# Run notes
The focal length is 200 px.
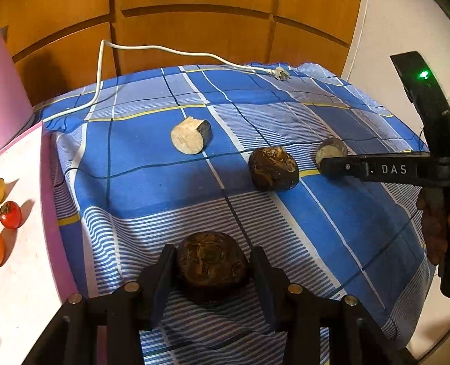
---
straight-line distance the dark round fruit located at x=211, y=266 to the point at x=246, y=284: 2.5 cm.
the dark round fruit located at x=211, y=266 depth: 9.5 cm.
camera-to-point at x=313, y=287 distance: 10.8 cm.
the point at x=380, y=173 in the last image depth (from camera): 10.4 cm.
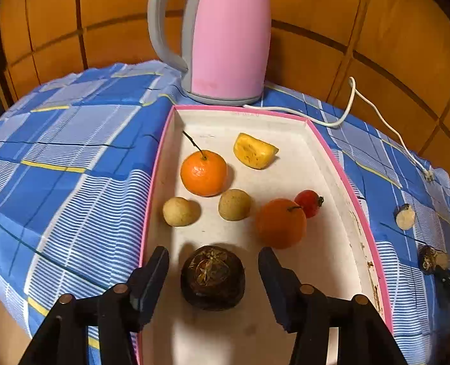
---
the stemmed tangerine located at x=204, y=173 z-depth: 15.6 cm.
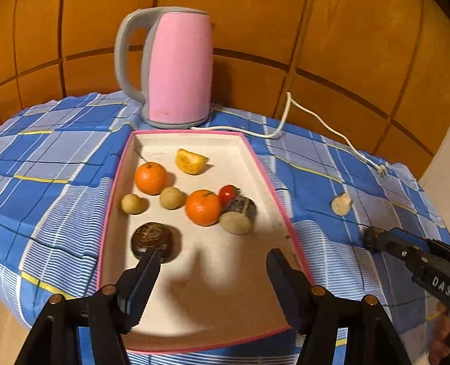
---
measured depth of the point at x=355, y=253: 23.0 cm.
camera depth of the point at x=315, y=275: 18.2 cm.
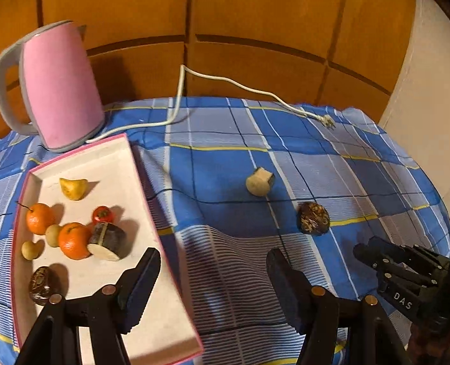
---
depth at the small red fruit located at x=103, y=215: 17.4 cm.
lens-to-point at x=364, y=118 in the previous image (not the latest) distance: 48.0 cm.
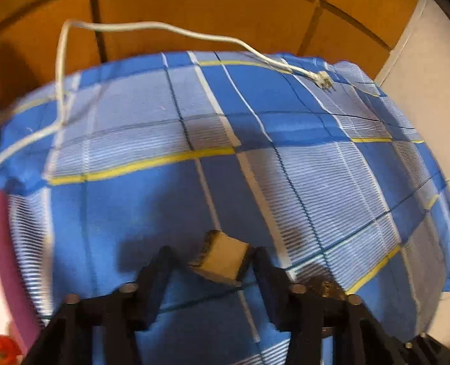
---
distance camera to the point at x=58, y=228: 10.3 cm.
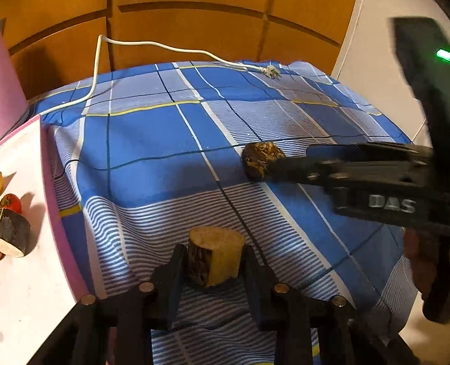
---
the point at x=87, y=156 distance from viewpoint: 16.2 cm.
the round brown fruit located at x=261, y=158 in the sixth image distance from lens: 17.1 cm.
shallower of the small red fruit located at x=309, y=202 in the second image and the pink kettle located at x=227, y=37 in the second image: The small red fruit.
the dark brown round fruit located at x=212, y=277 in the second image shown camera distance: 10.5 cm.
